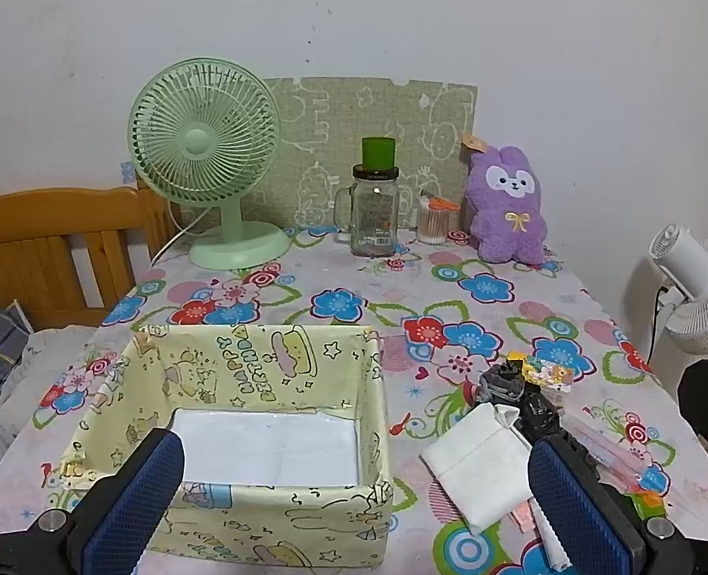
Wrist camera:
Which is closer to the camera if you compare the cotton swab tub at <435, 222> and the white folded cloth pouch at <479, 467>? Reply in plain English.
In this photo, of the cotton swab tub at <435, 222> and the white folded cloth pouch at <479, 467>, the one closer to the camera is the white folded cloth pouch.
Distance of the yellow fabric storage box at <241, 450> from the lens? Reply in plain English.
The yellow fabric storage box at <241, 450> is at a depth of 31.7 centimeters.
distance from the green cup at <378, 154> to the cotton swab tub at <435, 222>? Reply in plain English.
The actual distance between the green cup at <378, 154> and the cotton swab tub at <435, 222> is close to 16.9 centimeters.
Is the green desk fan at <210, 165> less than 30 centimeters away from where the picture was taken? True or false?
false
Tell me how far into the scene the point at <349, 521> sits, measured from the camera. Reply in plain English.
The estimated depth of the point at <349, 521> from the camera is 20.0 centimeters.
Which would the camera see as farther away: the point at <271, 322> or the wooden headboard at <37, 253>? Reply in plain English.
Comparing how far the point at <271, 322> and the wooden headboard at <37, 253> are from the camera, the farther is the wooden headboard at <37, 253>.
